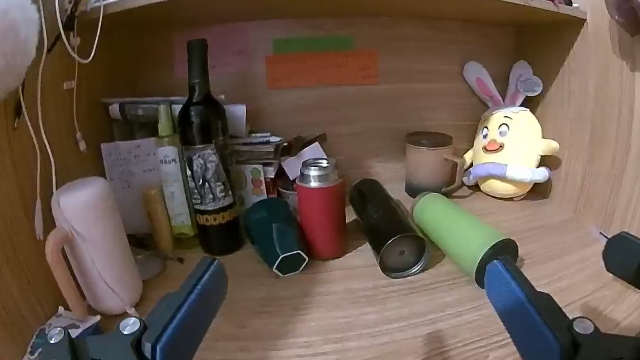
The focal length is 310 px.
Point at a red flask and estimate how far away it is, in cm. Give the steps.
Pixel: (321, 192)
Endpoints: (297, 210), (344, 207)
Size in pixels = √((344 - 297)² + (210 - 207)²) = 47 px
Actual size ≈ 5.9 cm
Distance = focal length × actual size / size in pixels = 310 × 5.9 / 47 = 38.9 cm
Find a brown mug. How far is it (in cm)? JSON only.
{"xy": [431, 158], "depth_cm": 53.5}
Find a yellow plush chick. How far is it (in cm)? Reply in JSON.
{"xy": [501, 162], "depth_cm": 51.3}
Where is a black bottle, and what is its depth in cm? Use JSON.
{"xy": [200, 119], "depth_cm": 35.2}
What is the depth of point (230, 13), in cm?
40.1
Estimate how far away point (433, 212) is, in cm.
42.1
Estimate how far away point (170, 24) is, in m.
0.395
